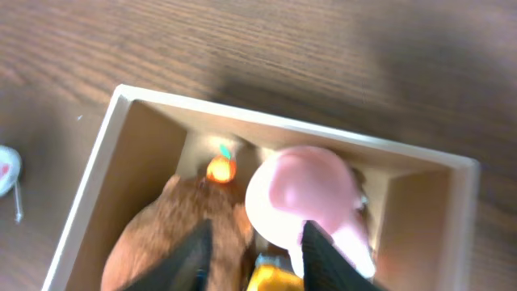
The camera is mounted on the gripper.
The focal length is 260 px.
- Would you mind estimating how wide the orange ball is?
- roughly 0.8 in
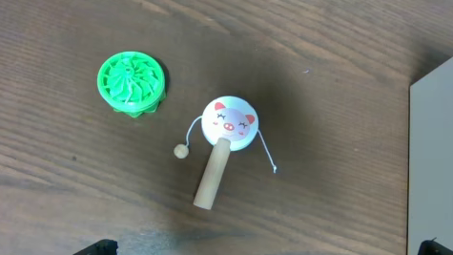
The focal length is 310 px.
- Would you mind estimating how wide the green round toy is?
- roughly 2.0 in
